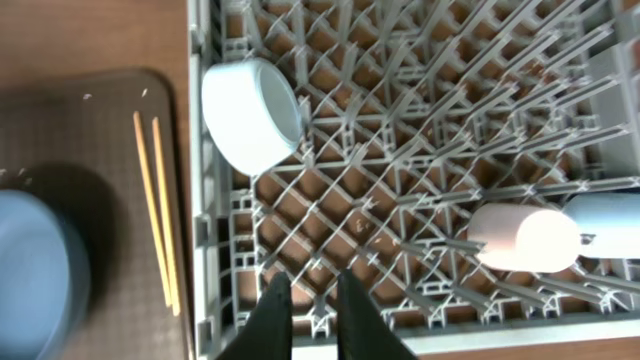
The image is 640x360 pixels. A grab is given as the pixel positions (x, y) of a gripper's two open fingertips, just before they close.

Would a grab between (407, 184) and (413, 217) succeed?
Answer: Yes

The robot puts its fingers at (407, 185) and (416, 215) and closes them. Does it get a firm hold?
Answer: Yes

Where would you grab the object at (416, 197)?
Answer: [[409, 184], [412, 216]]

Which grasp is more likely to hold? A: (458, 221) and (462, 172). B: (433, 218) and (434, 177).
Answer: A

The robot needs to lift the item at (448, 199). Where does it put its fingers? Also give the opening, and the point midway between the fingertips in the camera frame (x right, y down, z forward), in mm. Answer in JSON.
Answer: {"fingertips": [[458, 211], [460, 182]], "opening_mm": 30, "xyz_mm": [149, 19, 338]}

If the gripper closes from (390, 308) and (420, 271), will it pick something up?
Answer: No

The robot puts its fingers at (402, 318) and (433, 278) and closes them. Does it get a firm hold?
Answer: Yes

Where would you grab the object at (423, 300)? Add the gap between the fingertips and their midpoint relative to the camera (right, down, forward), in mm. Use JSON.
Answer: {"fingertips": [[409, 321], [434, 281]], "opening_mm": 54, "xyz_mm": [121, 141, 370]}

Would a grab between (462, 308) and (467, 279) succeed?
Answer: Yes

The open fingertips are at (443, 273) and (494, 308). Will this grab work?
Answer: Yes

